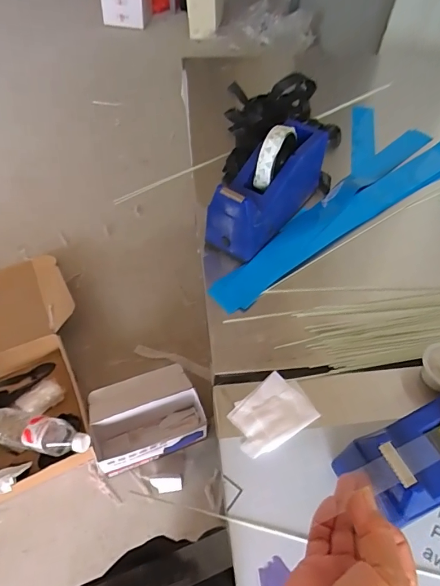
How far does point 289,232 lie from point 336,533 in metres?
0.376

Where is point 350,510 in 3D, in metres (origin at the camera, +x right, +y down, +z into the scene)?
(0.084, 0.140, 0.263)

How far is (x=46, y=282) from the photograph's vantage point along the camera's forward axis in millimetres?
1061

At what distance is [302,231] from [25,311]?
29.56 inches

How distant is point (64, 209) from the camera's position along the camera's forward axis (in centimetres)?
123.2

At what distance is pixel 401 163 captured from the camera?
66.7 centimetres

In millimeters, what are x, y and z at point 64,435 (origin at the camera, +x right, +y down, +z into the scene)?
(-306, 282, 805)

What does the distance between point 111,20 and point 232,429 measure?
2263mm

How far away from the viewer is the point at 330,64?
1.079m

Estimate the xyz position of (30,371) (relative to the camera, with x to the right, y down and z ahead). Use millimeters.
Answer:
(-419, 174, 905)

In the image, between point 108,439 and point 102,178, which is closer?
point 108,439

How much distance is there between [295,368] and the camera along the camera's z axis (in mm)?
448

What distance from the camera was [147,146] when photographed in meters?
1.603

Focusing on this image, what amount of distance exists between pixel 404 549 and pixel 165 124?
1560 millimetres

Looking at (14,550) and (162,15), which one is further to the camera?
(162,15)

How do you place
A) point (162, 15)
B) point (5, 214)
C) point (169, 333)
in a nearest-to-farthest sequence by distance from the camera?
1. point (169, 333)
2. point (5, 214)
3. point (162, 15)

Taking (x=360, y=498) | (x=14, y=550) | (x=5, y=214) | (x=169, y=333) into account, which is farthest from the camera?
(x=5, y=214)

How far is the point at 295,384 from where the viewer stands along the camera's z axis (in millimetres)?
435

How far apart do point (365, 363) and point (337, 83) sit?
903 mm

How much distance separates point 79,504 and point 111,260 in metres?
0.611

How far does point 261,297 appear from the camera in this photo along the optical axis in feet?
1.649

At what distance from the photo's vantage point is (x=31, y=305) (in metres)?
1.020

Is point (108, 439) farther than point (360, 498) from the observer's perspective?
Yes
